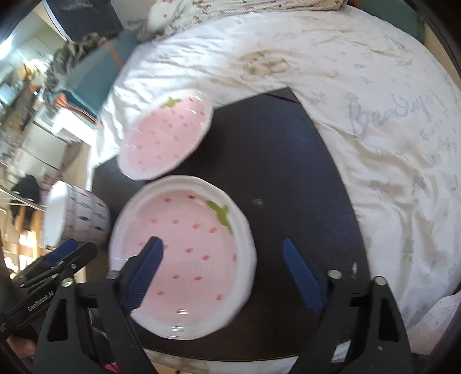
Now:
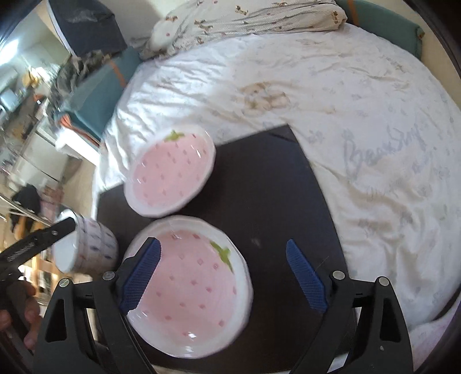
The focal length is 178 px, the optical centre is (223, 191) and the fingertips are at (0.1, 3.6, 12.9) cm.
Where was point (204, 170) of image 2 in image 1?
[201, 130]
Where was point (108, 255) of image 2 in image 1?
[99, 226]
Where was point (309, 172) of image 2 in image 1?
[313, 131]
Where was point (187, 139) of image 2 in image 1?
[184, 104]
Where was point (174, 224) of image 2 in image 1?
[168, 185]
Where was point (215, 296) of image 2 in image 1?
[213, 265]
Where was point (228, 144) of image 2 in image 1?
[226, 106]
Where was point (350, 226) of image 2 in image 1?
[361, 188]
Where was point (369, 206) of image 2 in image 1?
[379, 167]
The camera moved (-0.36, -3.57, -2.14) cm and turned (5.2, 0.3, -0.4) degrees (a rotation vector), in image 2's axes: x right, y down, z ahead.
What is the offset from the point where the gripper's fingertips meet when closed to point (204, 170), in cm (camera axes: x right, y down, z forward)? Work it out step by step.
Same point in image 1: (201, 130)
Lens distortion: too large to triangulate
Depth ≈ 28.6 cm
Right of the camera = (x - centre x) × depth / focal length = (204 - 223) × 28.6 / 178 = -3.1 cm
Down from the camera = (y - centre y) × depth / focal length = (170 - 191) × 28.6 / 178 = -3.4 cm
From the fingertips = (right, down, depth) - fingertips = (-3.1, -3.4, 28.6) - (0.1, 3.6, 12.9) = (-3.2, -7.0, 15.7) cm
Would the fingertips close on that exact spot? no
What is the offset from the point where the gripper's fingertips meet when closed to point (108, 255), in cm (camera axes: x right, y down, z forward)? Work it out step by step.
Same point in image 1: (99, 226)
Lens distortion: large, but it mostly cancels out here
Without the rotation = (99, 226) rotated by (-5.2, -0.3, 0.4) degrees = (95, 242)
Disparity in x = 95 - 108 = -13 px
Pixels from centre = 95 - 223 = -128 px
Depth = (focal length × move right - pixels from centre × move ahead) / disparity = (178 × (-0.36) - (-128) × (-2.14)) / (-13) = (-64.08 - 273.92) / (-13) = -338 / (-13) = 26.0 cm
Right of the camera ≈ -21.0 cm
Down from the camera ≈ 11.6 cm
From the fingertips = (right, down, depth) - fingertips = (-21.0, 11.6, 26.0) - (0.1, 3.6, 12.9) = (-21.1, 8.0, 13.1) cm
Would the fingertips close on that exact spot? no
